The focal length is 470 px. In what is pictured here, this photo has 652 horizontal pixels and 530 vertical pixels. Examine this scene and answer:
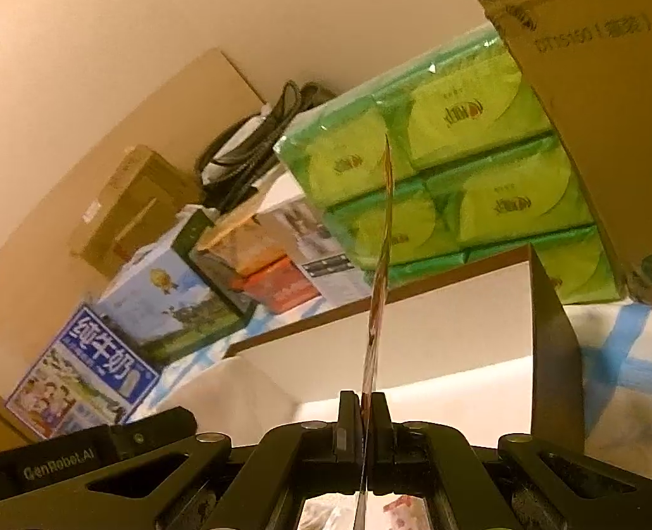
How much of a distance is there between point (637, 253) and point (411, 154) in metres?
0.206

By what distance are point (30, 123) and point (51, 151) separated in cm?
14.5

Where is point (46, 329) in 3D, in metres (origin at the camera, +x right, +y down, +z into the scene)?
(-1.035, 0.222, 1.521)

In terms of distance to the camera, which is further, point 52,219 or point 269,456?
point 52,219

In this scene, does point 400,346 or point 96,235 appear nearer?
point 400,346

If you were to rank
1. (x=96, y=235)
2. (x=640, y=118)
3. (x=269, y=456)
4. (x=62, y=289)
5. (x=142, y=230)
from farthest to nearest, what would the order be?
(x=62, y=289) > (x=96, y=235) > (x=142, y=230) > (x=640, y=118) > (x=269, y=456)

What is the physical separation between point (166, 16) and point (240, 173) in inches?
34.65

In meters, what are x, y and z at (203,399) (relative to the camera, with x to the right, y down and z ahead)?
(-0.131, 0.140, 0.478)

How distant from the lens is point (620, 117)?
0.237m

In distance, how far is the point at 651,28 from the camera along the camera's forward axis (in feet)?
0.576

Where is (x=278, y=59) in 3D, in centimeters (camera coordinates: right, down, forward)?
(-17.1, -70.3, 151.3)

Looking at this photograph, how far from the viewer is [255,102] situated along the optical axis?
1802 mm

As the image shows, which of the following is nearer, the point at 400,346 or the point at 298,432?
the point at 298,432

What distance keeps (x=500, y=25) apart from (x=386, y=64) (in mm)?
1010

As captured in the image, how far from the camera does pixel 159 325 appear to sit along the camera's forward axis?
2.955ft

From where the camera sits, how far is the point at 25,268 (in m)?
1.471

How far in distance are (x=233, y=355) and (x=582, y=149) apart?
1.345 feet

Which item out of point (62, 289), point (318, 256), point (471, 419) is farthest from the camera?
point (62, 289)

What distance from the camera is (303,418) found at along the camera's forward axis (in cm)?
53.7

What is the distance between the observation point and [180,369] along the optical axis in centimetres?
90.6

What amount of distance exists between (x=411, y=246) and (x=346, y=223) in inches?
2.88

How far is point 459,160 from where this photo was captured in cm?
37.4

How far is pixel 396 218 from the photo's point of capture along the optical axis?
0.452m
